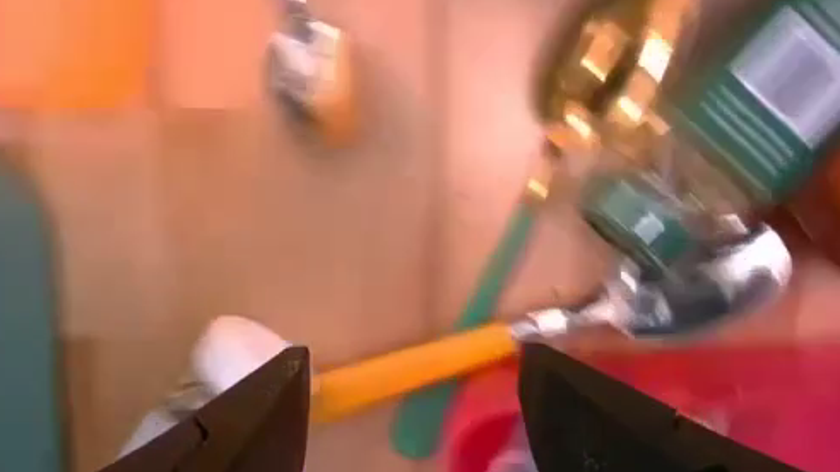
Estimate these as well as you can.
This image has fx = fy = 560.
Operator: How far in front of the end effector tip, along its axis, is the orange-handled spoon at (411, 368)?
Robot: Around 9.6 centimeters to go.
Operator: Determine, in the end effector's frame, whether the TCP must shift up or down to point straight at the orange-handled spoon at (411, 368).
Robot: The gripper should go down.
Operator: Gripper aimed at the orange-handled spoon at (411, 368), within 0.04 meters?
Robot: Nope
